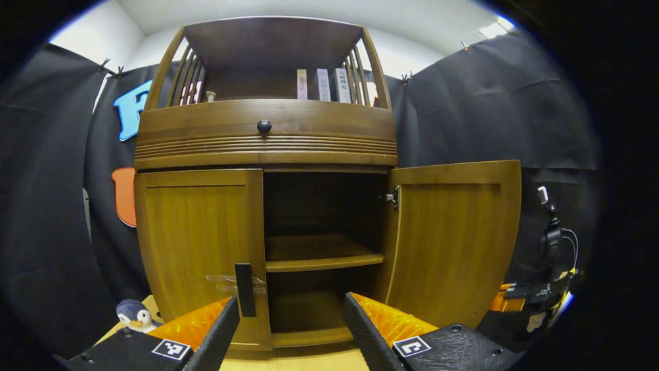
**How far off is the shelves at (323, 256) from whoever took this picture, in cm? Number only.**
42.6

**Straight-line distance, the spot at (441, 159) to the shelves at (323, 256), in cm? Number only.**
93.7

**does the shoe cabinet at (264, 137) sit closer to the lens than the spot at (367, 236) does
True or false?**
True

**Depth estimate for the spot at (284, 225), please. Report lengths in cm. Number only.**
69.9

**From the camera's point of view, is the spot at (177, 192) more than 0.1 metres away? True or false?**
True

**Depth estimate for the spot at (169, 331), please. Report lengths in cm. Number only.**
5.8

